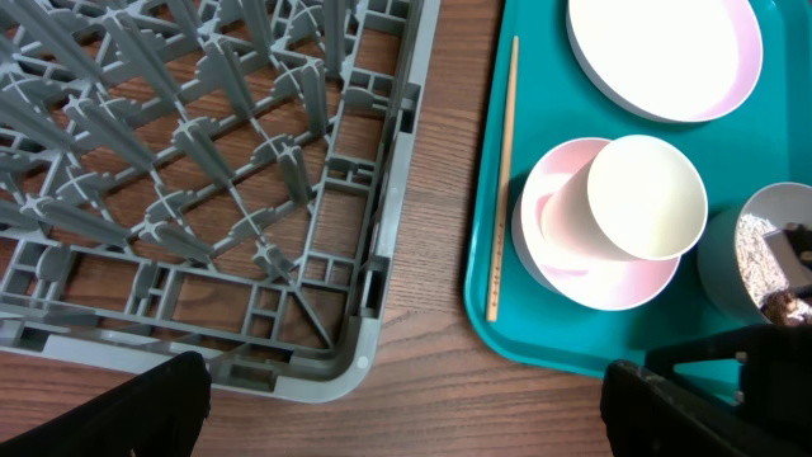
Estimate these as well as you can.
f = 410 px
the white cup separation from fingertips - 8 inches
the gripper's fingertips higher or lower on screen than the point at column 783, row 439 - higher
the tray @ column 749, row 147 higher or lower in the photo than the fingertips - higher
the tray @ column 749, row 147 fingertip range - 17 inches
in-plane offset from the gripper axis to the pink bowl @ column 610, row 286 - 6 inches right and 3 inches down
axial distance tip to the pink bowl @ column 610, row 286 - 7 inches
